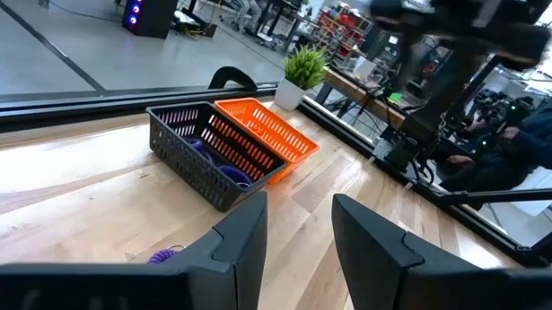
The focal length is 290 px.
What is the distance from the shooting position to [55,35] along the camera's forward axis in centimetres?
223.5

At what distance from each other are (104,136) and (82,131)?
0.075ft

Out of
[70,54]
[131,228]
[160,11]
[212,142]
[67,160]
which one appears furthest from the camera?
[160,11]

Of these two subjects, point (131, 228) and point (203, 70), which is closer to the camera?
point (131, 228)

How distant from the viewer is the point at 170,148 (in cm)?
33.6

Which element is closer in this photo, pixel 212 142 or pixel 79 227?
pixel 79 227

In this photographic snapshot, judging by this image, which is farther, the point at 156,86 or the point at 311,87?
the point at 156,86

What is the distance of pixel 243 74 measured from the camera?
2.187ft

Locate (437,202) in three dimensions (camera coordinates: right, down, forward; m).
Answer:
(0.390, 0.116, 0.691)

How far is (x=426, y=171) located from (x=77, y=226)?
0.751 meters

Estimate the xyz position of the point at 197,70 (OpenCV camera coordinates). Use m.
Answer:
(-0.813, -0.874, 3.010)

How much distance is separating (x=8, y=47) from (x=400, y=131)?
2367 mm

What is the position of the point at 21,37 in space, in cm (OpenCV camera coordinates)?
(-175.5, -81.3, 201.5)

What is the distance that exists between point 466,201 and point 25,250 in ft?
2.555

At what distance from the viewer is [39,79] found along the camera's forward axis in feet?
5.676

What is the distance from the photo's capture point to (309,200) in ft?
1.465

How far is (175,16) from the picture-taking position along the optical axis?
3.614 metres

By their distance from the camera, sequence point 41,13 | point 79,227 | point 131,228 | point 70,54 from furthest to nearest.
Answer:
point 41,13 → point 70,54 → point 131,228 → point 79,227

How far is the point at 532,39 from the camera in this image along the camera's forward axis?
0.282 m

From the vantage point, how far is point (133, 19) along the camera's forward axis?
295.6 cm

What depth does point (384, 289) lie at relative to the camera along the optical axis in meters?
0.067

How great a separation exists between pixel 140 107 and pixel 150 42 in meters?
3.074

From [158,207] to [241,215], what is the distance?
0.244 metres
